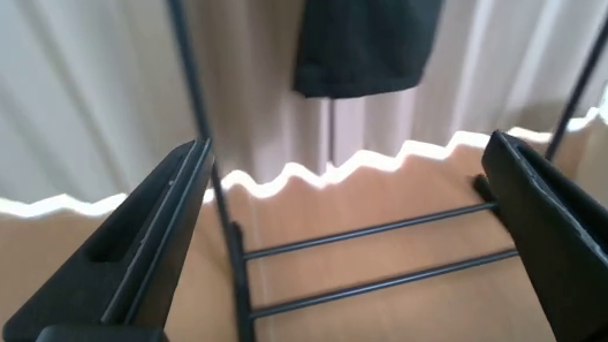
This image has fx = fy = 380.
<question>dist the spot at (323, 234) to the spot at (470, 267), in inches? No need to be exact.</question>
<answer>~16 in</answer>
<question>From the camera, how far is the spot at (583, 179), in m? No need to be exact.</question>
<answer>~1.02 m</answer>
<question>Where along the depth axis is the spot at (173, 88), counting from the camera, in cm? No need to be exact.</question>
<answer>~97 cm</answer>
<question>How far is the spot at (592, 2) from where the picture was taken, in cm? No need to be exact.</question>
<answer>~105 cm</answer>
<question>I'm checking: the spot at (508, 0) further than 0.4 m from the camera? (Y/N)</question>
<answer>Y</answer>
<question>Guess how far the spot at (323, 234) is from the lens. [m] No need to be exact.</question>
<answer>~1.06 m</answer>
